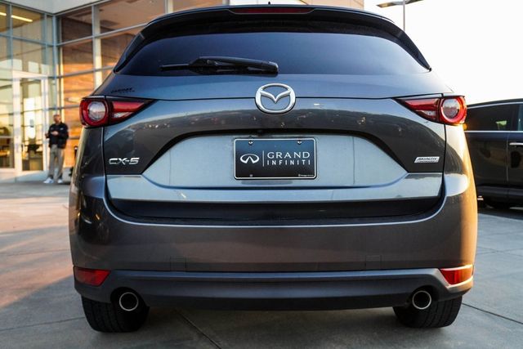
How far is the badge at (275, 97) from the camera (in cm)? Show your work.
Endpoints: (254, 98), (295, 98)
True span ≈ 15.4 cm
Span in the image = 295 - 254 = 41 px
Focal length ≈ 520 px
Distance = focal length · true span / span in the image = 520 · 15.4 / 41 = 195.3 cm
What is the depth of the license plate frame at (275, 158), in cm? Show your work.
Endpoints: (234, 159), (316, 158)
True span ≈ 30.9 cm
Span in the image = √((316 - 234)² + (159 - 158)²) = 82 px
Distance = focal length · true span / span in the image = 520 · 30.9 / 82 = 196.0 cm
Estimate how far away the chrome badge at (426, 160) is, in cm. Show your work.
Endpoints: (414, 160), (439, 159)
True span ≈ 9.3 cm
Span in the image = √((439 - 414)² + (160 - 159)²) = 25 px
Distance = focal length · true span / span in the image = 520 · 9.3 / 25 = 193.4 cm
